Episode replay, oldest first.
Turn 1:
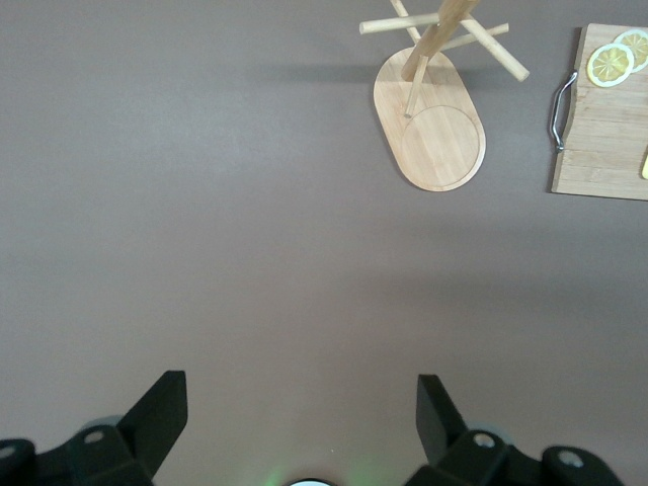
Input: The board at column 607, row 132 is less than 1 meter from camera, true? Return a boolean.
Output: True
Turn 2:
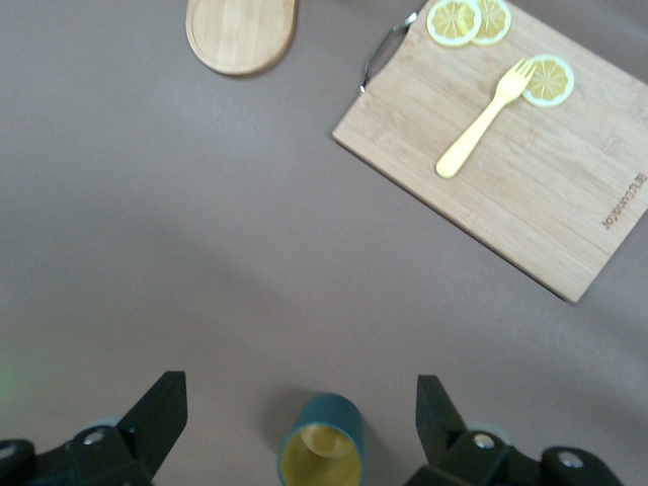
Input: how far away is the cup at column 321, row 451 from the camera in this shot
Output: 0.46 meters.
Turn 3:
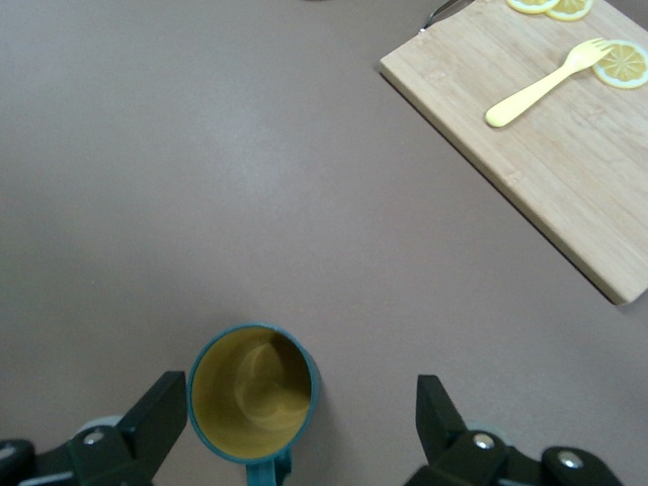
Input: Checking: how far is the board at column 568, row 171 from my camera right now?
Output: 0.36 meters.
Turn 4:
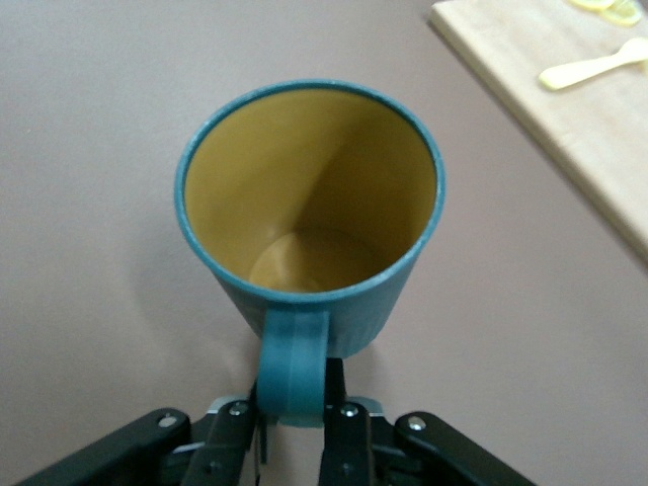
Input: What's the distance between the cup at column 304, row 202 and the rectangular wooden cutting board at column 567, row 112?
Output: 0.28 meters.
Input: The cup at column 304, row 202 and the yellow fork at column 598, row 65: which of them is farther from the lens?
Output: The yellow fork.
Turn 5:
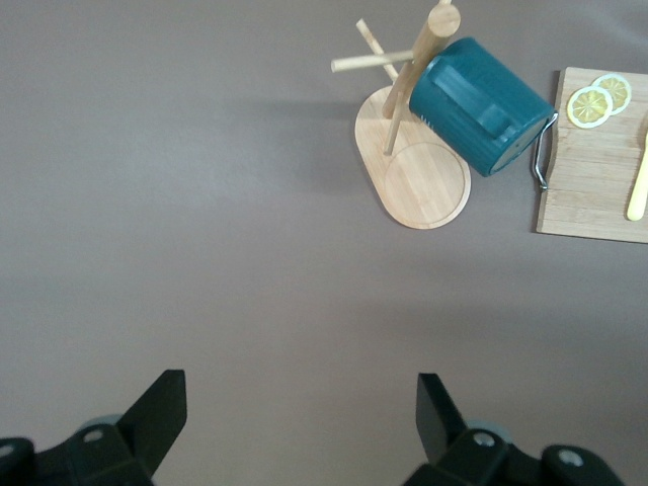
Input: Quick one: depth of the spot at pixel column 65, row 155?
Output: 0.60 meters.
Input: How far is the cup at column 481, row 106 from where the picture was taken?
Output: 0.31 meters.
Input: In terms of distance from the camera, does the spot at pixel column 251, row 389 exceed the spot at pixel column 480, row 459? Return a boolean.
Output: True
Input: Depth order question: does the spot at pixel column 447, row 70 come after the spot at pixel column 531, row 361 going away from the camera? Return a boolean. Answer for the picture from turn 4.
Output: True
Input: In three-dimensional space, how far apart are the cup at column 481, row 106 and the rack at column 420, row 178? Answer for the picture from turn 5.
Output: 0.28 meters.
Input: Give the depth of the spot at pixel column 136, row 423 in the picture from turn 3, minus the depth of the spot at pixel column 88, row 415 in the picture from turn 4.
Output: -0.09 meters.
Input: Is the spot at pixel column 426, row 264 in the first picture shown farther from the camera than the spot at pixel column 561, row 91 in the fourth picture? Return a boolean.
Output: True
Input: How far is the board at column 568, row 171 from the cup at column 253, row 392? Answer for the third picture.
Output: 0.35 meters.
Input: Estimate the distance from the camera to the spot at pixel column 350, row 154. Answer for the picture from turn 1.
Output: 0.61 meters.
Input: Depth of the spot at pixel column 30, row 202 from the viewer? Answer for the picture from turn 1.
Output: 0.64 meters.
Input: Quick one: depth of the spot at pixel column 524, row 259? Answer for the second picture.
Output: 0.43 meters.
